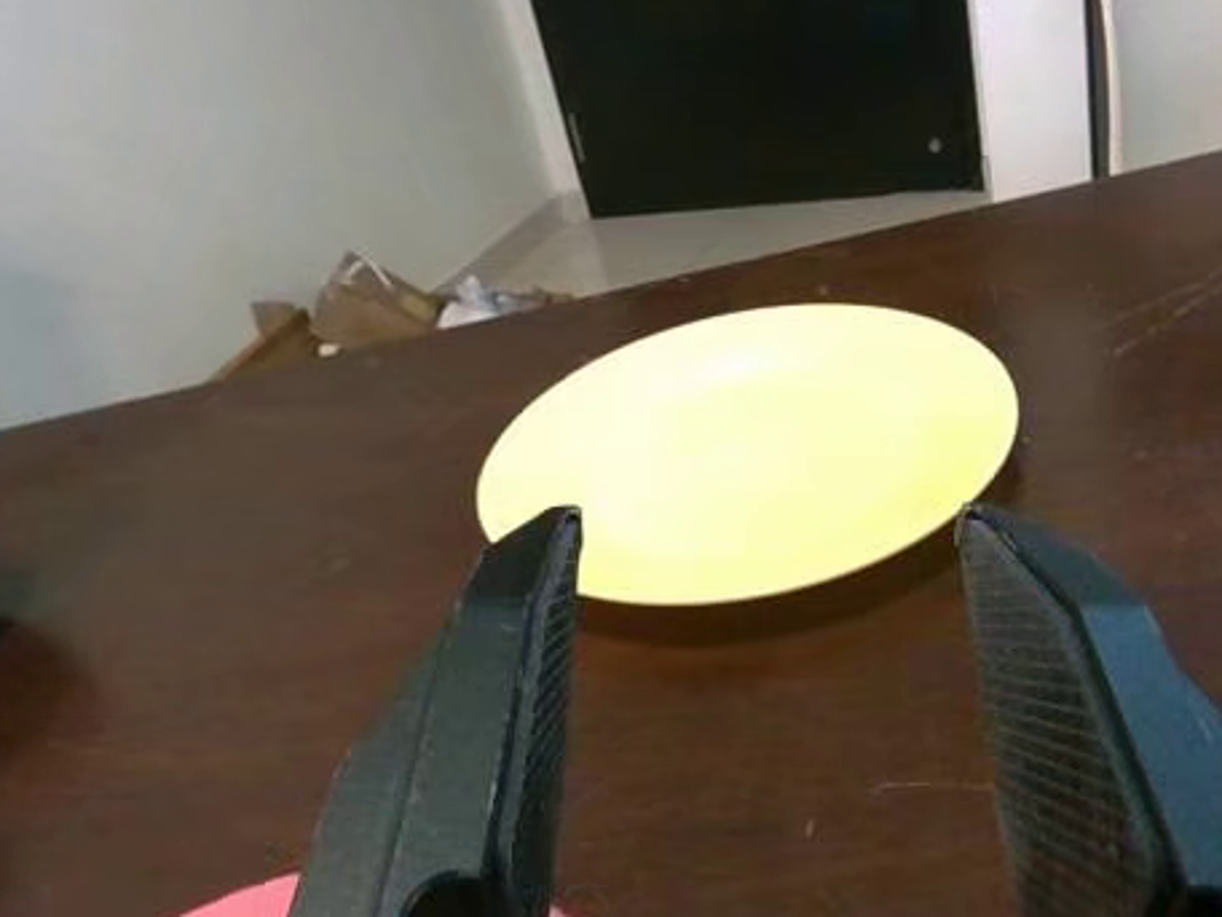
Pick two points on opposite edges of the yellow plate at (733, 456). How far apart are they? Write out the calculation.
Actual span ≈ 20.3 cm
Edge pixels: (477, 503), (1018, 405)
Span in the image = √((1018 - 477)² + (503 - 405)²) = 550 px
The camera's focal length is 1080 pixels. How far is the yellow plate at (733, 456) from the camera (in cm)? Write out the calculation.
Distance = focal length × actual span / span in the image = 1080 × 20.3 / 550 = 39.9 cm
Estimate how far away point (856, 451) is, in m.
0.415
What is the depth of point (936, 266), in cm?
55.9
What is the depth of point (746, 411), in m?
0.467
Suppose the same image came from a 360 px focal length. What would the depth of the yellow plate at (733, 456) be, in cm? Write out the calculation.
Distance = focal length × actual span / span in the image = 360 × 20.3 / 550 = 13.3 cm
